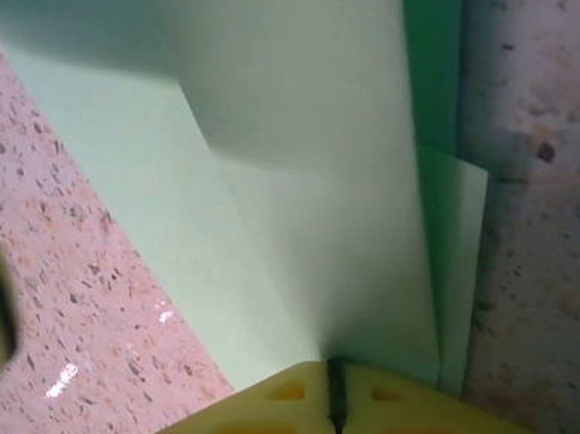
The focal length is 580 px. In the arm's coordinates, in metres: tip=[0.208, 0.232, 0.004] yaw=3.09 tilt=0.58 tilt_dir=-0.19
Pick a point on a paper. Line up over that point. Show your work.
Paper: pixel (289, 83)
Spot straight below the gripper: (348, 389)
Error right in the image ≈ -0.007 m
Error up in the image ≈ 0.051 m
Image right, in the arm's axes = (cos(yaw), sin(yaw)) = (cos(3.09), sin(3.09)) = (-0.999, 0.052)
Image up, in the arm's axes = (-sin(yaw), cos(yaw)) = (-0.052, -0.999)
Move = error right · image right + error up · image up = -0.007 · (-0.999, 0.052) + 0.051 · (-0.052, -0.999) = (0.004, -0.051) m
Target = tip + move = (0.208, 0.232) + (0.004, -0.051) = (0.212, 0.181) m
Length of the move = √(0.004² + (-0.051)²) = 0.051 m
Already lined up (within 0.02 m)? 0.051 ≥ 0.02, so no
